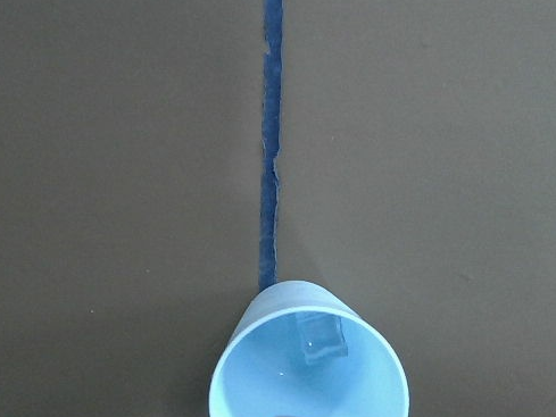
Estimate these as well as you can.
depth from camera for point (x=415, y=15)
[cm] Somewhere near 26.9 cm.
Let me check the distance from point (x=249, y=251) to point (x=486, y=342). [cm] Roughly 13.7 cm in a straight line.
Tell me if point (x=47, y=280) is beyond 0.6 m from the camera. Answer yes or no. No.
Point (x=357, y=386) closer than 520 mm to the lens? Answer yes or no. Yes.
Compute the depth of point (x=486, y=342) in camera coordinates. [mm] I'd say 290 mm.
